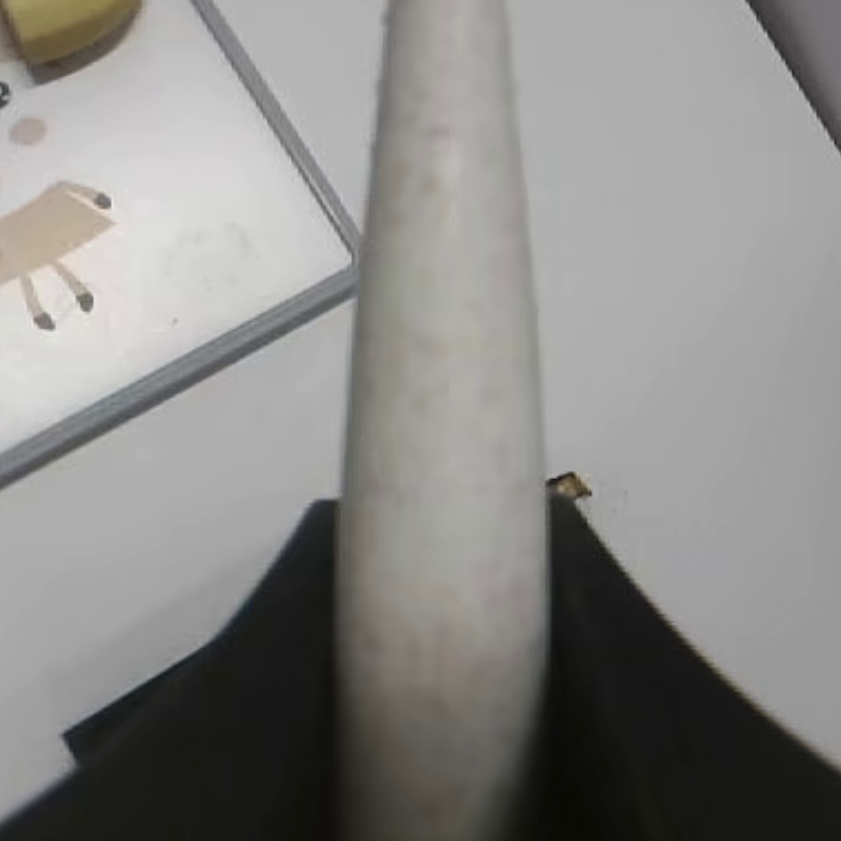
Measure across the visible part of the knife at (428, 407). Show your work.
Physical size ~ 1.8 cm
Edge pixels: (350, 407), (539, 407)
Size in the image = 539 - 350 = 189 px
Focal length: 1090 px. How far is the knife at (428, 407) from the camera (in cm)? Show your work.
Depth = focal length * physical size / size in the image = 1090 * 1.8 / 189 = 10.4 cm
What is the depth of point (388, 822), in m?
0.089
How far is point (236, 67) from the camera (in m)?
0.426
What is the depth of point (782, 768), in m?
0.069
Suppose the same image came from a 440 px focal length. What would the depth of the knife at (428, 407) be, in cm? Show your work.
Depth = focal length * physical size / size in the image = 440 * 1.8 / 189 = 4.2 cm
